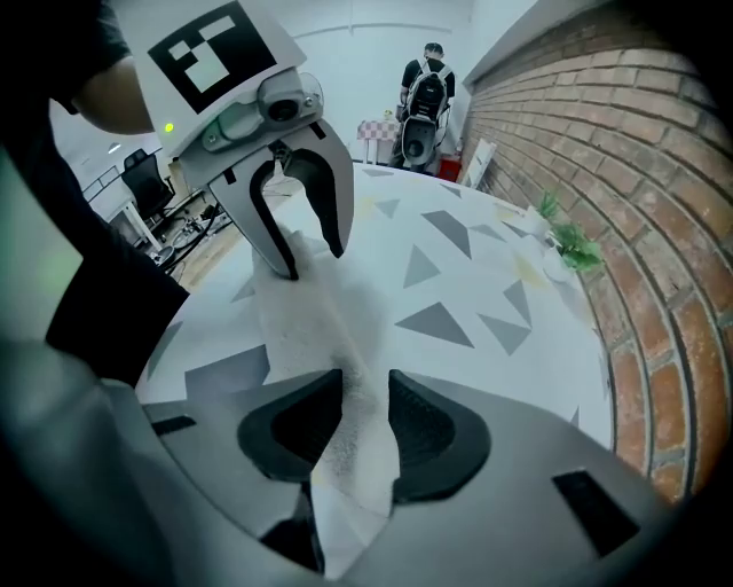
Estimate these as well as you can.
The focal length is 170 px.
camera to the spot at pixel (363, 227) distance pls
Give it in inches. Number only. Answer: 9.6
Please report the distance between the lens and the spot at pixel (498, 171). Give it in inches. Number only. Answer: 24.8
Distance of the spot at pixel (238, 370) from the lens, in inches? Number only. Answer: 4.8
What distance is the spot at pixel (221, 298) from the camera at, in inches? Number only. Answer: 6.4
